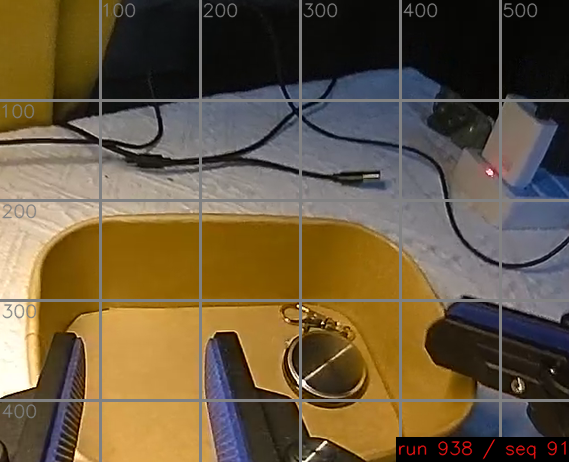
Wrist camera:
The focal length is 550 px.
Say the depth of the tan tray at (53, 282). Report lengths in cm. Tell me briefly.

Looks like 19.4 cm.

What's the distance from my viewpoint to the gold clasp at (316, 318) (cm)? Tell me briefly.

Somewhere near 26.7 cm.

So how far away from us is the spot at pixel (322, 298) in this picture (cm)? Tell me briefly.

About 27.5 cm from the camera.

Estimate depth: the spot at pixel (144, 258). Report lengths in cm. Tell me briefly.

22.6 cm or so.

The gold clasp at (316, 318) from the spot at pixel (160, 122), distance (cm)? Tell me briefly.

20.2 cm

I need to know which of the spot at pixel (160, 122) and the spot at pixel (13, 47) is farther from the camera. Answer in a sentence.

The spot at pixel (160, 122) sits farther back.

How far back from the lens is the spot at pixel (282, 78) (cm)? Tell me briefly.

47.9 cm or so.

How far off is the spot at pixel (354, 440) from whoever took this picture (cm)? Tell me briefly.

About 22.5 cm.

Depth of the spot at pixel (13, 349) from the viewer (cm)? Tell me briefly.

Around 21.2 cm.

